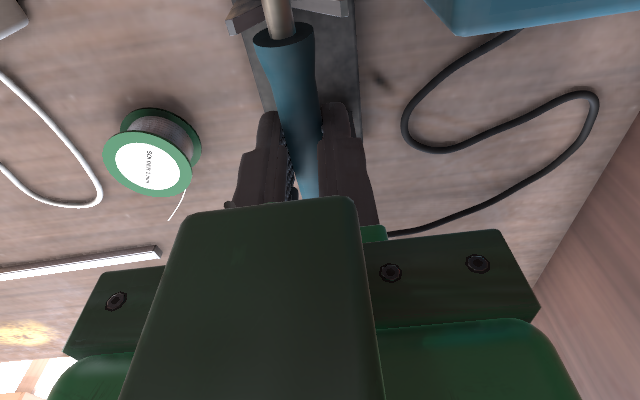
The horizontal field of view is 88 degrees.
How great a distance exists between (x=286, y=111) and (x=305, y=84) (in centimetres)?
1.3

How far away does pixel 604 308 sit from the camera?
27.2cm

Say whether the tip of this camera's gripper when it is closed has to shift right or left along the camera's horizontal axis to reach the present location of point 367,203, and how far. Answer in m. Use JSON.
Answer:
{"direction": "right", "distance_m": 0.020}

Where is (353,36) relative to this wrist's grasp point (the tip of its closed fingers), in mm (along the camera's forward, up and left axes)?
(19, 55, -24)

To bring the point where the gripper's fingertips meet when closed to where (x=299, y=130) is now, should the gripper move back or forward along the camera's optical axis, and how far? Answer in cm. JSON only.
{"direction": "back", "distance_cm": 2.5}

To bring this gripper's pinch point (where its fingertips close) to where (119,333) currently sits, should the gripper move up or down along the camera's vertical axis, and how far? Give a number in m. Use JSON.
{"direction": "down", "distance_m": 0.059}

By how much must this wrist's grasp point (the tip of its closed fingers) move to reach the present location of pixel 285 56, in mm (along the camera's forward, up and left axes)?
(-48, 15, 5)

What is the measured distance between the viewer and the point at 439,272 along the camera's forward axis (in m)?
0.068

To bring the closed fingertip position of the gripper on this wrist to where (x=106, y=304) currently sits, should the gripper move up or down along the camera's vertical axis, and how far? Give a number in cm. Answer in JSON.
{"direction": "down", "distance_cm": 5.5}

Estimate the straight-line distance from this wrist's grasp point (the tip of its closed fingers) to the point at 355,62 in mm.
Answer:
59

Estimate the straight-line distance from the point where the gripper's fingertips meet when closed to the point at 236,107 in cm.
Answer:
7.7

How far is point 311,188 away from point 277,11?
75 millimetres

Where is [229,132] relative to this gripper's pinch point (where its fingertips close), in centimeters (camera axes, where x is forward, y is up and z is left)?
(6.8, 1.4, 5.5)

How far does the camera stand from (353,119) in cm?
20.9

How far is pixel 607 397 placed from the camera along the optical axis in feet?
0.920

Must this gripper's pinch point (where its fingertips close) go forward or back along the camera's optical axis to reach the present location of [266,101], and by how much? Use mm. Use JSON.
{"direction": "forward", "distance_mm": 44}

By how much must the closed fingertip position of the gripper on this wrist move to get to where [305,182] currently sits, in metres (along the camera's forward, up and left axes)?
(-0.003, -0.023, 0.001)

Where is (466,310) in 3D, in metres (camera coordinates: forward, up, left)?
(0.061, -0.021, -0.027)

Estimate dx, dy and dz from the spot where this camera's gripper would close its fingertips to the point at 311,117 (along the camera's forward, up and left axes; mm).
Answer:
(-27, 0, -3)
